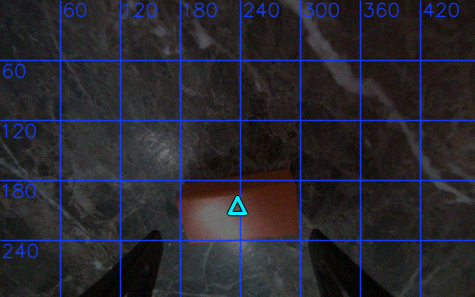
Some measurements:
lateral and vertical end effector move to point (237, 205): Right 2 mm and up 25 mm.
